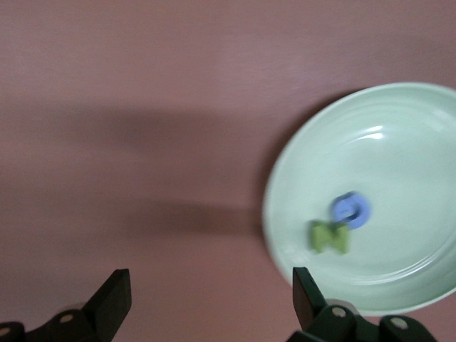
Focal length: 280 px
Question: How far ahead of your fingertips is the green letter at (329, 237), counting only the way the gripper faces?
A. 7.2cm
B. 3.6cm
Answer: A.

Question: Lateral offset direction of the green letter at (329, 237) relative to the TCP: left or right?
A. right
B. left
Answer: A.

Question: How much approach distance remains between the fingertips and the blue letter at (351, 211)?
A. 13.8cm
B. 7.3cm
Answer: B.

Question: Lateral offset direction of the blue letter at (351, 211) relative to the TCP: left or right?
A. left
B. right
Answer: B.

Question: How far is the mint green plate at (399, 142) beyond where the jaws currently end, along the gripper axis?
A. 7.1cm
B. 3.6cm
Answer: A.

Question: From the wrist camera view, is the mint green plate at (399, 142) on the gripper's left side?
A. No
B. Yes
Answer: A.

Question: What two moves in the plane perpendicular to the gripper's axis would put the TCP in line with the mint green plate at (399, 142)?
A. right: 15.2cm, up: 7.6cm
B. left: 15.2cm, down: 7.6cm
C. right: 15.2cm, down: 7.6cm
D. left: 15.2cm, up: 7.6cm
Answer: A.

